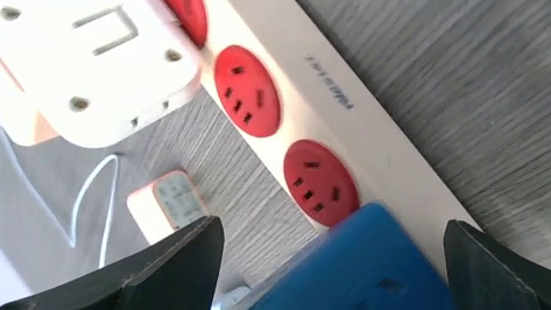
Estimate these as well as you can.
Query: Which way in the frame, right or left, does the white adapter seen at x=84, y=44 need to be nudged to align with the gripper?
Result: right
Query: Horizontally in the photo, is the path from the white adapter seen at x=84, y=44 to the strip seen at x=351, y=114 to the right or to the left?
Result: right
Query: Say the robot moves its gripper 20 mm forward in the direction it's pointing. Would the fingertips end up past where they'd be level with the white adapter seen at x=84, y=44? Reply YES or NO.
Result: NO
